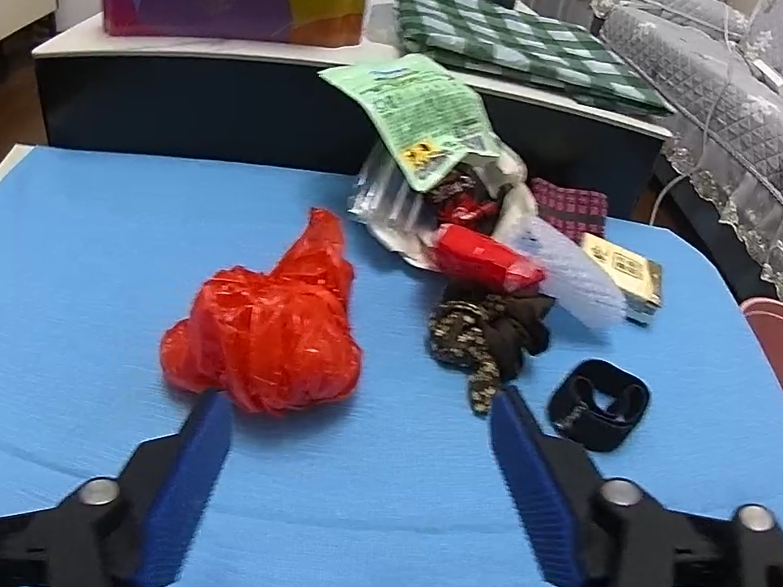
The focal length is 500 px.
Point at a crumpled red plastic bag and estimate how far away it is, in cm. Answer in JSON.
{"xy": [265, 329], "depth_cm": 20.6}
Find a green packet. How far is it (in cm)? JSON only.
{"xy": [414, 115], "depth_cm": 32.8}
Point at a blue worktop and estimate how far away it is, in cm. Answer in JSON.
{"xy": [38, 306], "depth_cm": 26.9}
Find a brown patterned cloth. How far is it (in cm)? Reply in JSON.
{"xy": [485, 334], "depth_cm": 26.8}
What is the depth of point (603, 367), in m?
0.272
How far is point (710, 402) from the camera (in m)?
0.284
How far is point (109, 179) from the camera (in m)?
0.379
